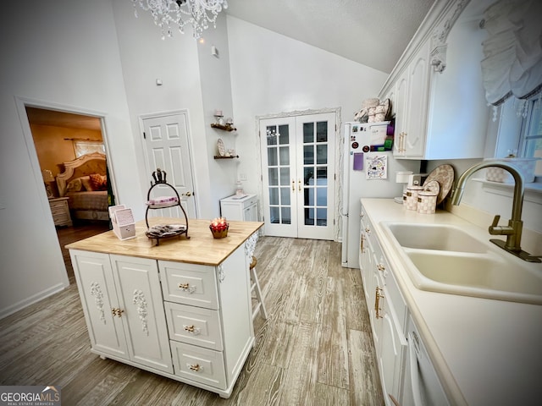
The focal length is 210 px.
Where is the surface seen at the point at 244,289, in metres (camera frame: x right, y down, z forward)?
(-0.18, 0.58, 1.39)

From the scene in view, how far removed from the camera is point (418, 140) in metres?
1.52

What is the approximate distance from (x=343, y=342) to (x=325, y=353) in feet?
0.59

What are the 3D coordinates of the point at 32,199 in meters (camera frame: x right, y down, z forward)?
(-2.50, -0.04, 2.18)

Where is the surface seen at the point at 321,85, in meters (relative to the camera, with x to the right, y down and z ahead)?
(0.77, -1.80, 3.18)

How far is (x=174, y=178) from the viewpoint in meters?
3.23

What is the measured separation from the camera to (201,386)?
1.24 meters

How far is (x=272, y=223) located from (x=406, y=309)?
10.3 feet

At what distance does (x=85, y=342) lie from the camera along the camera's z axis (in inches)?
66.3

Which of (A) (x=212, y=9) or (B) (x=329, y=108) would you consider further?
(B) (x=329, y=108)

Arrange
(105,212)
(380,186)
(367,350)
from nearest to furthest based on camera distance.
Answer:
(367,350) < (380,186) < (105,212)

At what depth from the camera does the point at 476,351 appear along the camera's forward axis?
0.51 m

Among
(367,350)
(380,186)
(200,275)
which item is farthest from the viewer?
(380,186)

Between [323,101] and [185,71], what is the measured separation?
6.71 feet

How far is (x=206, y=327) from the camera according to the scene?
3.75ft

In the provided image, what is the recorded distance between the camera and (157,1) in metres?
1.77

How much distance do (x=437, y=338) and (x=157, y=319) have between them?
4.43ft

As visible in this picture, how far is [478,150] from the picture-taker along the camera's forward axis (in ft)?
4.39

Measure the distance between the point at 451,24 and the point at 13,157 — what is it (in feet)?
12.1

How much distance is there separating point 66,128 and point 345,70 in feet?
21.9

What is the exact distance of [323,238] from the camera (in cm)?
359

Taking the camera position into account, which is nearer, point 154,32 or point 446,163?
point 446,163

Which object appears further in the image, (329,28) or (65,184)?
(65,184)
